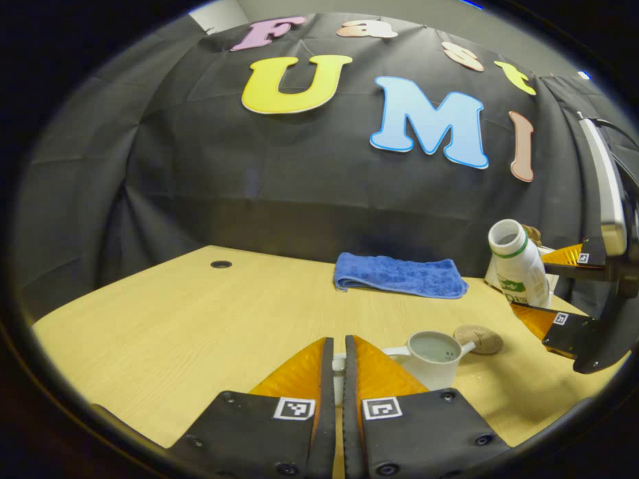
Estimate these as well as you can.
What's the extra depth of the point at <456, 180> beyond the point at <214, 278>?
Answer:
roughly 0.091 meters
Tell me the distance between the camera and the point at <386, 131>.
Answer:
roughly 0.560 meters
If you measured straight from the point at <214, 278> to the point at <407, 240> with a ruler, what would you get?
Answer:
roughly 0.543 meters
Estimate how far the point at <327, 177> lies from the point at <456, 180> in the physical scene.
Answer:
roughly 0.400 meters
How far from the point at <401, 261> is the point at <301, 189>?
Answer:
roughly 0.385 meters
What distance is the point at <407, 240> from the camera at?
Answer:
roughly 0.613 meters
Depth of the point at <401, 261> from the viewer?
Answer:
roughly 0.613 meters
